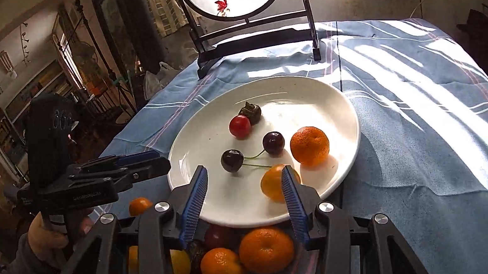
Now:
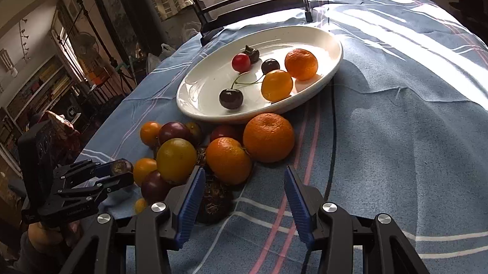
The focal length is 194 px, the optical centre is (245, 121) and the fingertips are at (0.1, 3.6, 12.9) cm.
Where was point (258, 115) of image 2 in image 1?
[256, 230]
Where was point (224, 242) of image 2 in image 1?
out of view
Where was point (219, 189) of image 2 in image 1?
out of view
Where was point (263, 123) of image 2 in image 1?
[261, 245]
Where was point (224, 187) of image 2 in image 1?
out of view
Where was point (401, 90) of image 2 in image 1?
[416, 189]
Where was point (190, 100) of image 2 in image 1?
[182, 176]
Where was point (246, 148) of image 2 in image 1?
[242, 262]
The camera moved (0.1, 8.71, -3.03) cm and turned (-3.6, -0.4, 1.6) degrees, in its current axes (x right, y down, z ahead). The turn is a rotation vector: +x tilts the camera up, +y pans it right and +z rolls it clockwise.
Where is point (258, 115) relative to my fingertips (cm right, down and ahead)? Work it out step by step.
Same point in image 1: (256, 230)
Lens distortion: too large to triangulate
Estimated depth ≈ 17.7 cm
Right of the camera = (x - centre x) · depth / focal length = (258 - 245) · 17.7 / 194 = 1.2 cm
Down from the camera = (y - centre y) · depth / focal length = (115 - 121) · 17.7 / 194 = -0.5 cm
From the fingertips = (right, down, depth) - fingertips = (1.2, -0.5, 17.7) - (0.1, 3.6, 12.9) = (1.1, -4.1, 4.8) cm
Between the fingers? no
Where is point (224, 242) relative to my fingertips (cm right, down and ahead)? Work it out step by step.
Same point in image 1: out of view, so can't triangulate
Estimated depth ≈ 12.8 cm
Right of the camera ≈ -1.6 cm
Down from the camera ≈ 9.4 cm
From the fingertips = (right, down, depth) - fingertips = (-1.6, 9.4, 12.8) - (0.1, 3.6, 12.9) = (-1.7, 5.8, -0.1) cm
Between the fingers? no
